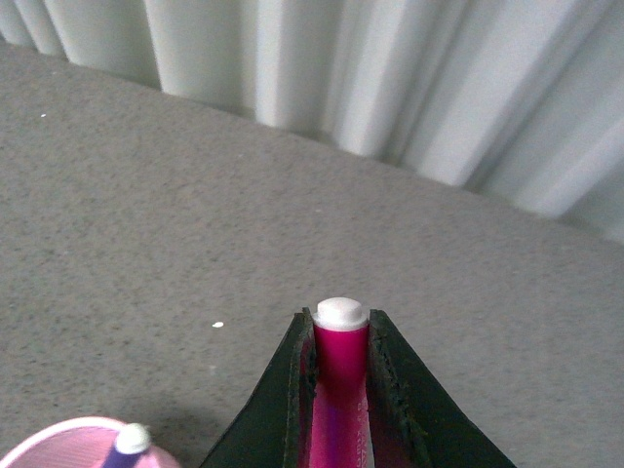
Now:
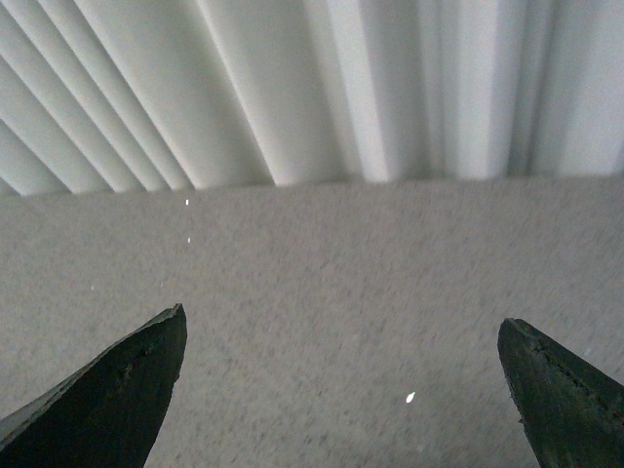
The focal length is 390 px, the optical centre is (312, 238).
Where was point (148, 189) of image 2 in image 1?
[8, 41]
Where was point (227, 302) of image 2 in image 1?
[68, 194]
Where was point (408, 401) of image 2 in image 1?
[216, 326]
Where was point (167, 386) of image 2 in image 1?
on the gripper
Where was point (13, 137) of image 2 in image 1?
out of view
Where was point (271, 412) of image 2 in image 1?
[80, 310]
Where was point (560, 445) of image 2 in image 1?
on the gripper
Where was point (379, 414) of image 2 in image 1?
[186, 332]
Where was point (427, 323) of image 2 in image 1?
[258, 264]
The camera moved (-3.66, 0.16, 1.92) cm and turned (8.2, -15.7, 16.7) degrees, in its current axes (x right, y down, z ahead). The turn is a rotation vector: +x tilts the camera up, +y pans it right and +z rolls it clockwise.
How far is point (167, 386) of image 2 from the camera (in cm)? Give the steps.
In image 1: it moves with the camera, so can't triangulate
Depth by eye ~ 9.0 cm
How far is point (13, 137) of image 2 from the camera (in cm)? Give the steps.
In image 1: out of view, so can't triangulate
Depth by eye ~ 61.0 cm
